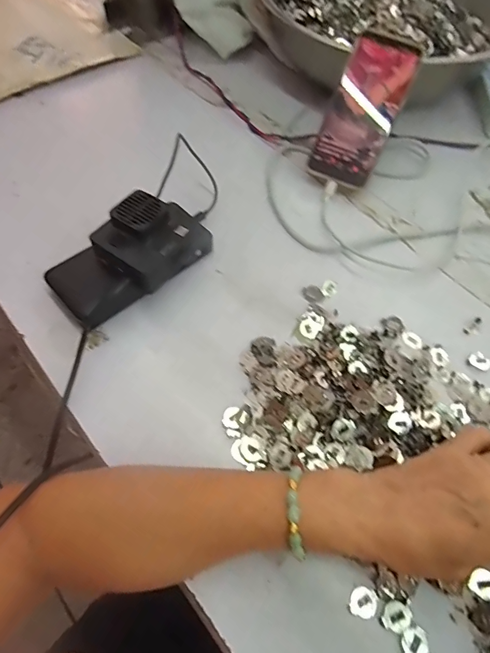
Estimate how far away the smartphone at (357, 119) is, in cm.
45.2
